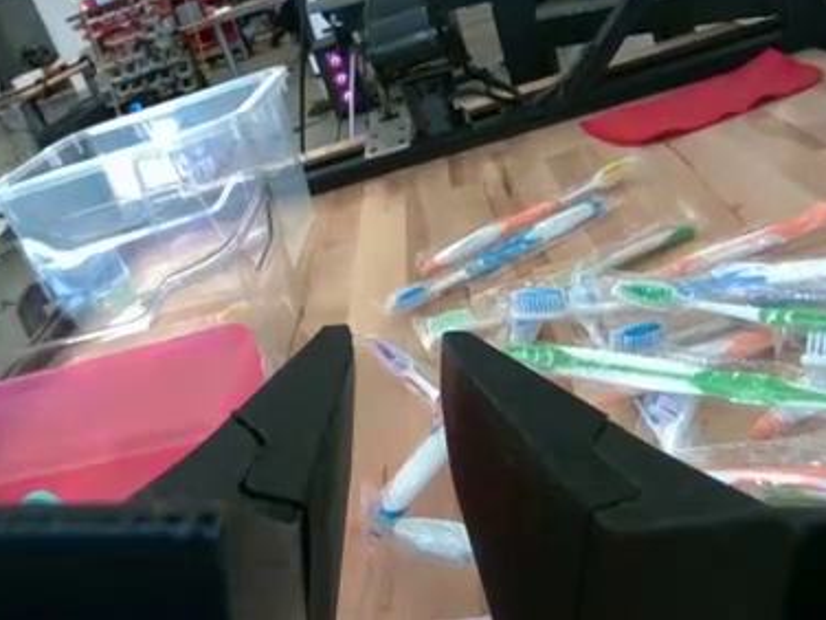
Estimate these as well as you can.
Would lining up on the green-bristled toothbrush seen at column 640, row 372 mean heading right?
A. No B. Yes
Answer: B.
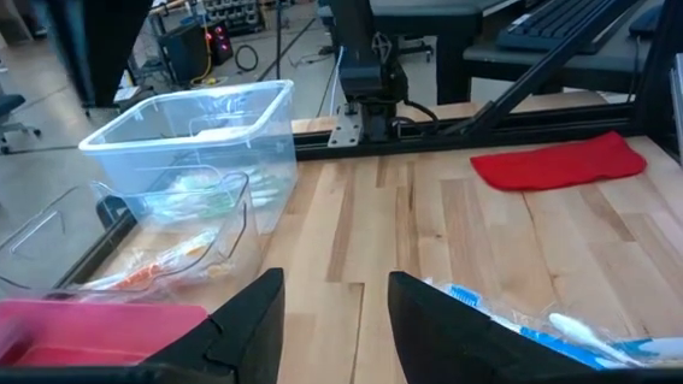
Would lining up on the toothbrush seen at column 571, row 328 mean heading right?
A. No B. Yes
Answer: B.
